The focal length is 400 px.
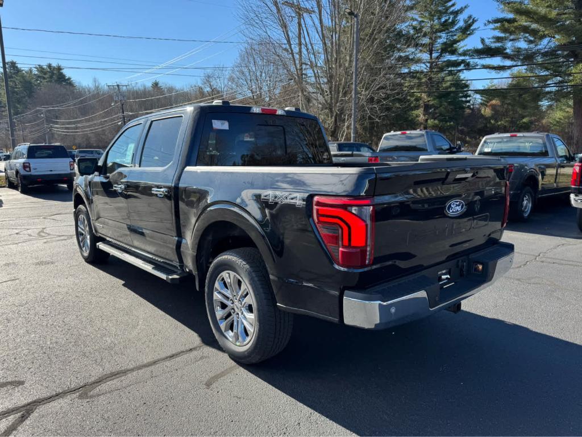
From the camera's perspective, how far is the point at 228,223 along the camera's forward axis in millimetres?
3217

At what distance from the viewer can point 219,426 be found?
2.48 meters

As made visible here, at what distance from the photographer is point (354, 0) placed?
71.2 ft

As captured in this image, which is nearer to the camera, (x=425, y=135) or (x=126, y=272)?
(x=126, y=272)

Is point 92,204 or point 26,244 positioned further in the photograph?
point 26,244

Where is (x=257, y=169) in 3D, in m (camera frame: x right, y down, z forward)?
(-0.25, -0.36, 2.94)

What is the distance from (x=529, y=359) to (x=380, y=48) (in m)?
24.3

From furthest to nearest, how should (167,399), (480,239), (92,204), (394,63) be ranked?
(394,63)
(92,204)
(480,239)
(167,399)

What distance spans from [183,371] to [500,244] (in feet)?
9.37

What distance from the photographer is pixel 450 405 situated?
264 centimetres

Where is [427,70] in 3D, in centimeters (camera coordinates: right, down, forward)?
(1253, -1357, 3706)

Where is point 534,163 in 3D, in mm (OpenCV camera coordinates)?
(5490, -1249, 9117)

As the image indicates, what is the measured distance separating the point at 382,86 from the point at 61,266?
80.2 feet

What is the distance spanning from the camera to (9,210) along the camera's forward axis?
11.5 meters

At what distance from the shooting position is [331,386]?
2889 mm

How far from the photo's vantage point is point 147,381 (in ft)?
9.68

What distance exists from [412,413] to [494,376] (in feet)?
2.74

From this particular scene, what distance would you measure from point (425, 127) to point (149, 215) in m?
43.1

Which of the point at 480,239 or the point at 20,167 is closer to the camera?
the point at 480,239

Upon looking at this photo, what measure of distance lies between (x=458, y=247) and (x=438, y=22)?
42.4 metres

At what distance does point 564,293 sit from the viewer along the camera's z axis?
4664 mm

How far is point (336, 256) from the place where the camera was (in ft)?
7.96

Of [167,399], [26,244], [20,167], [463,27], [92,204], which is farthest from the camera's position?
[463,27]
